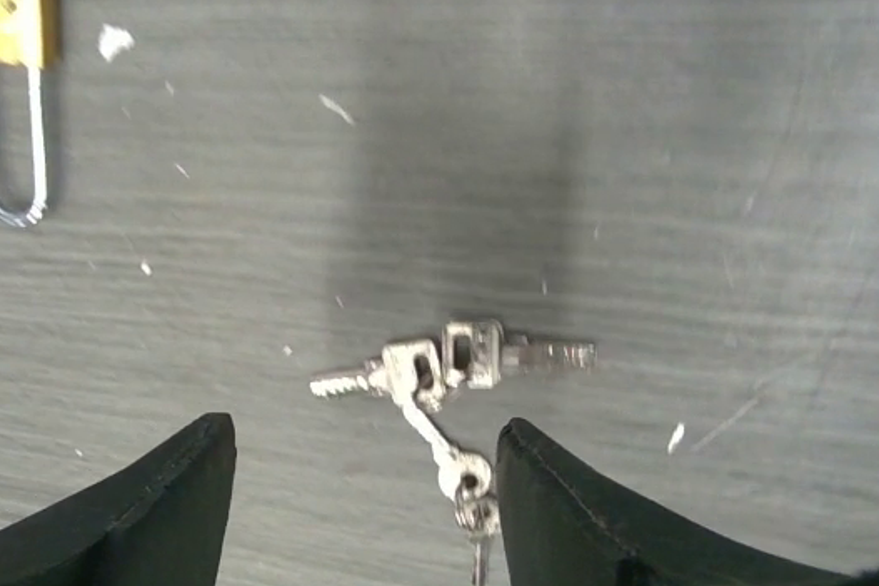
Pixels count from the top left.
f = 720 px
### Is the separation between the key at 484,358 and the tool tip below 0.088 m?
yep

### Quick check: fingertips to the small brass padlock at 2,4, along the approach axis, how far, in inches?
4.2 in

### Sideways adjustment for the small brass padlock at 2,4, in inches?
left: 3.7 in

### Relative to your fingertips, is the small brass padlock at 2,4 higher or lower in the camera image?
higher

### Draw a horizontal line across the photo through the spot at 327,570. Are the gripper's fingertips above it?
yep

